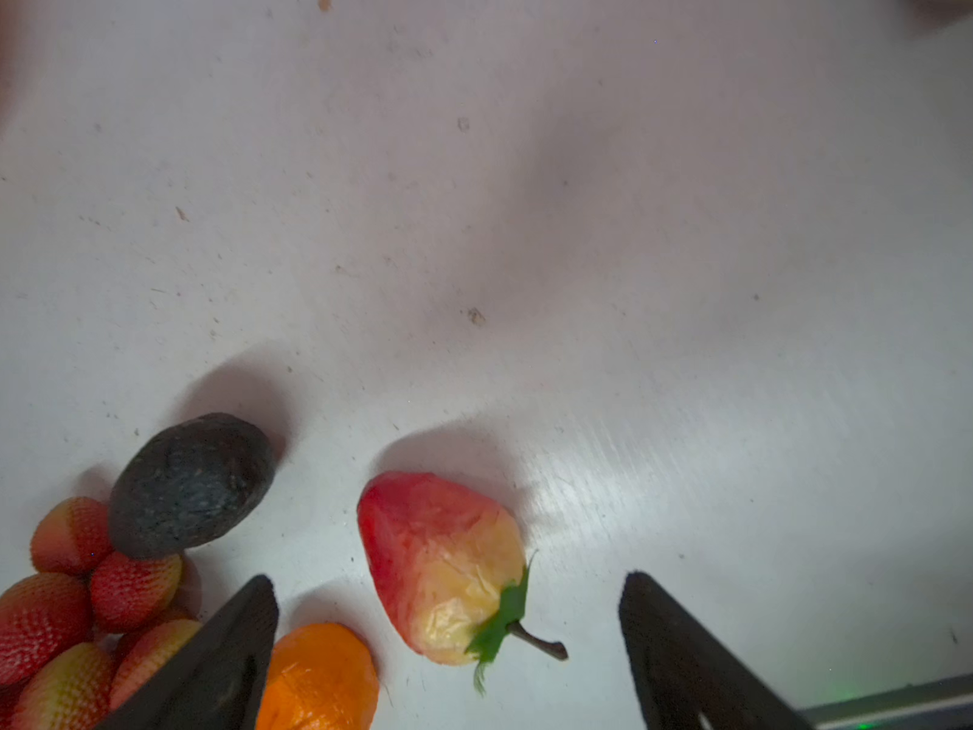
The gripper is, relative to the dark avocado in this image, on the right.
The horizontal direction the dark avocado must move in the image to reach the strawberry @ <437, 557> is right.
